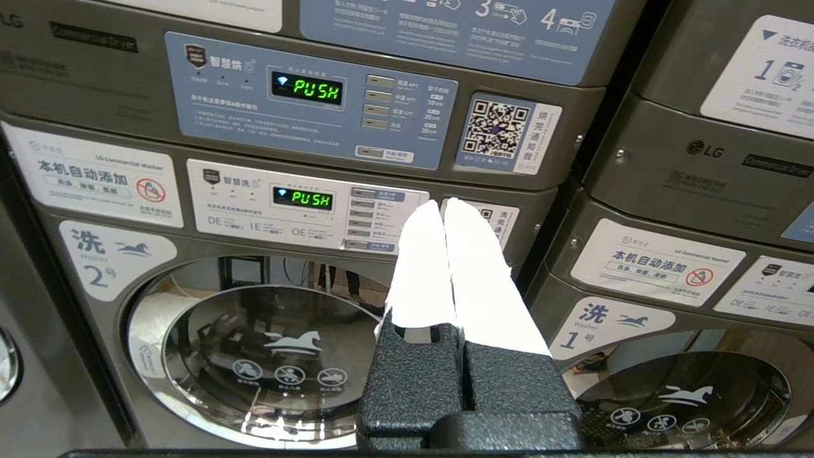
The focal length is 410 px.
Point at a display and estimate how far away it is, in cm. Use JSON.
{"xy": [295, 86], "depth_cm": 40.4}
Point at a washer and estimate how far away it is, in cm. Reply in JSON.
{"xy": [671, 307], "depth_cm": 58.1}
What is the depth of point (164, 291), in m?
0.589
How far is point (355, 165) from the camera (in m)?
0.459
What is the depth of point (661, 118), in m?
0.434
